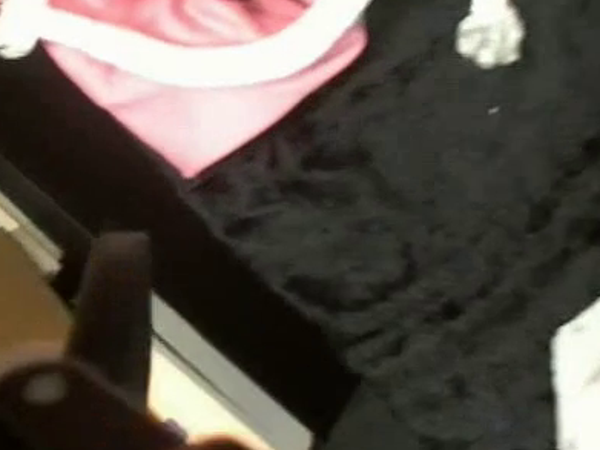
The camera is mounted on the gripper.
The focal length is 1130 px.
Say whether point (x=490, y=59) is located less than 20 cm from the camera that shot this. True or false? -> False.
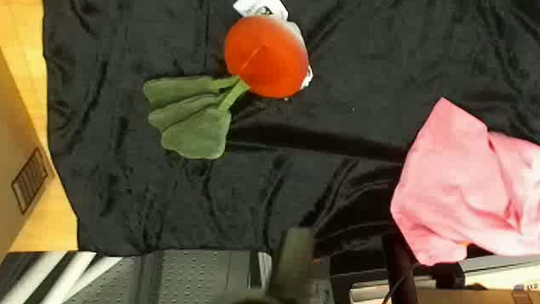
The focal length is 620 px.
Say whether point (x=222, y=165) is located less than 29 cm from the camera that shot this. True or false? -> False.
